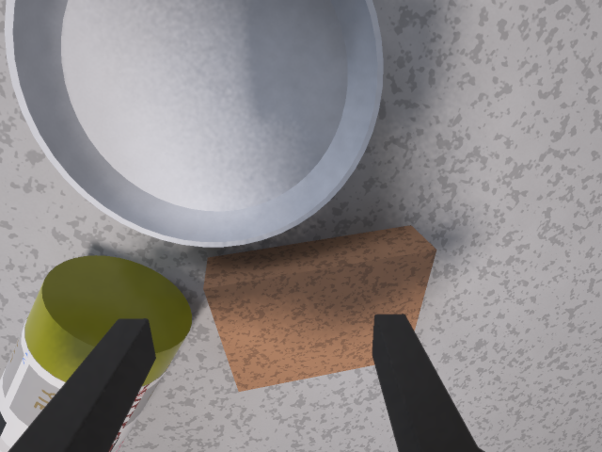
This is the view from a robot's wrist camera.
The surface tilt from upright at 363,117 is 9°.
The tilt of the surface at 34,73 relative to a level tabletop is 78°.
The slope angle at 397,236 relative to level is 90°.
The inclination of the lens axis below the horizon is 64°.
